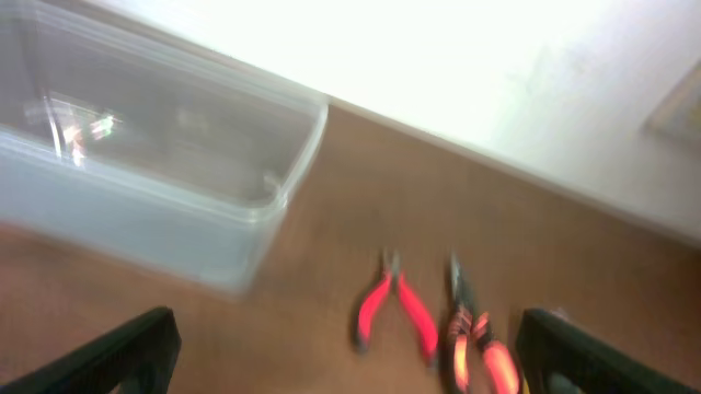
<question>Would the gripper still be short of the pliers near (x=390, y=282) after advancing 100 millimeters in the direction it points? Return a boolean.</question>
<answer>True</answer>
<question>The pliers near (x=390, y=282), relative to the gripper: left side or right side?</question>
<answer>right</answer>
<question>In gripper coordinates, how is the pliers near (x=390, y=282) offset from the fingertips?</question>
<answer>Right by 38 millimeters, then down by 136 millimeters, then forward by 190 millimeters</answer>
